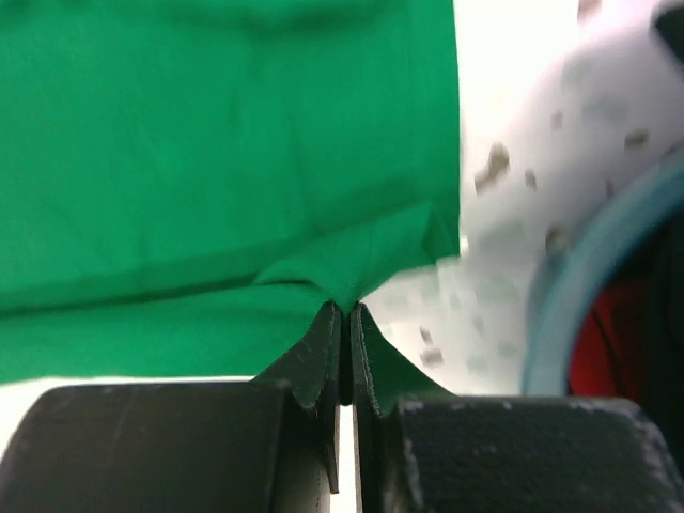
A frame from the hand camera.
Is the spot at (13, 319) nearer the camera than the spot at (387, 37) is? Reply YES or NO.
Answer:
NO
What distance separates the spot at (84, 145) from the camera, in centimetres? Digits only.
Answer:
17.9
depth from camera for the spot at (63, 226)
In centimetres, please. Digits only.
Answer:
18.6
